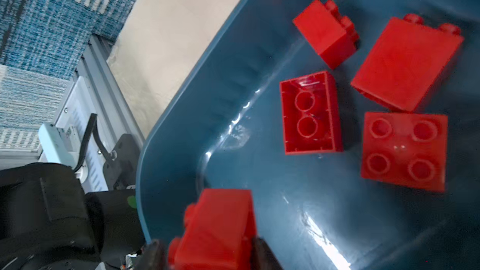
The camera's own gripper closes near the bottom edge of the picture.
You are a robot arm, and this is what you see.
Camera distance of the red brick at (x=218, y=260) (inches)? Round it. 3
